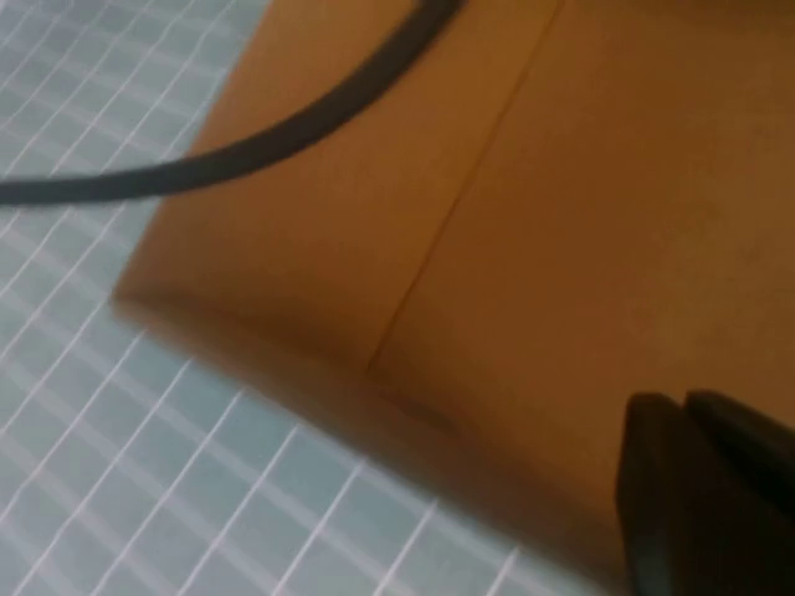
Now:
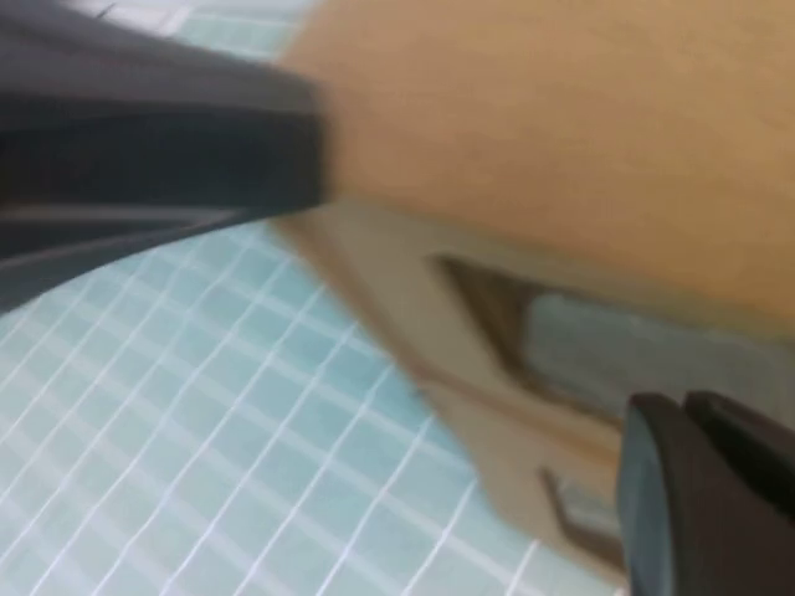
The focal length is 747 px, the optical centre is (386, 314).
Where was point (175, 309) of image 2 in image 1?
[209, 67]
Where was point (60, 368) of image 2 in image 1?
[88, 126]
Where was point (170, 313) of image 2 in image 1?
[204, 71]
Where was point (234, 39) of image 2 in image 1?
out of view
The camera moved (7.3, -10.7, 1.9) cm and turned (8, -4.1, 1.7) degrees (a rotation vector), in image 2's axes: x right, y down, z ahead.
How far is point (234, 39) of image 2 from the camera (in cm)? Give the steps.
In image 1: out of view, so can't triangulate
Depth by eye ≈ 87.1 cm
